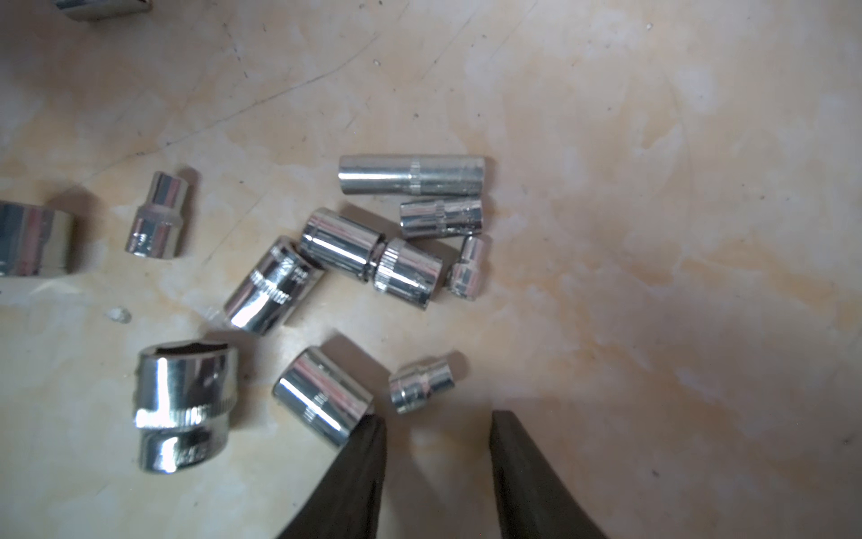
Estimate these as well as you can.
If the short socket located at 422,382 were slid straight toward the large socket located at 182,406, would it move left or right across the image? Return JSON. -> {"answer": "left"}
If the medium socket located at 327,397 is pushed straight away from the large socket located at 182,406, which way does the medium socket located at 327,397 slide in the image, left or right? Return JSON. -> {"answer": "right"}
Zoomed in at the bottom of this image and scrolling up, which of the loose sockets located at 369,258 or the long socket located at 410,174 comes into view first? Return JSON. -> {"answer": "the loose sockets"}
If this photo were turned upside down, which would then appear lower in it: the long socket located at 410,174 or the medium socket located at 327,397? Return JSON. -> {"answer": "the long socket"}
